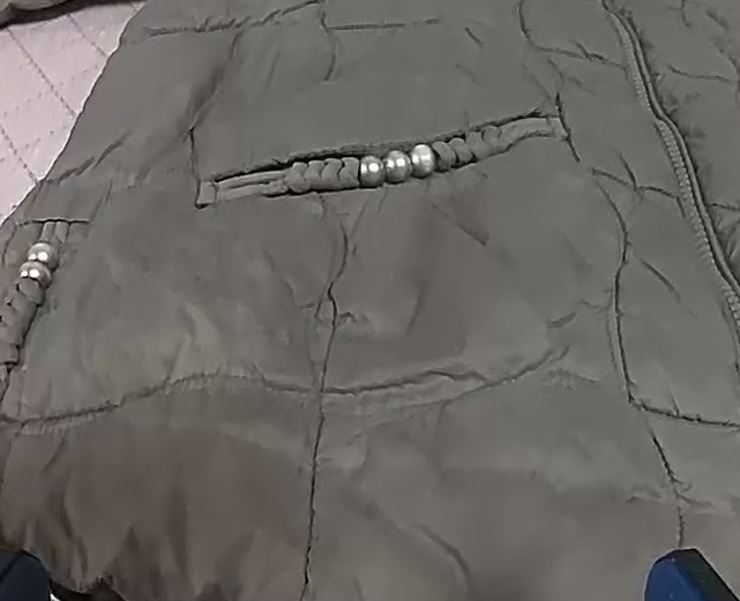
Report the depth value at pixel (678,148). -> 26.4 cm
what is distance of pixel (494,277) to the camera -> 20.4 cm
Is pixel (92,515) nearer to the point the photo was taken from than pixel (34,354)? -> yes
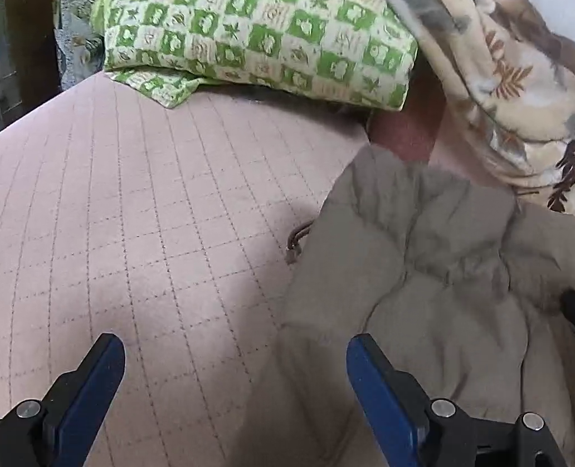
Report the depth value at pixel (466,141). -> 44.5 cm
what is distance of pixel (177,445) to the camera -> 17.3 cm
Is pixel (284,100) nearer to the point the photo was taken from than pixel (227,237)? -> no
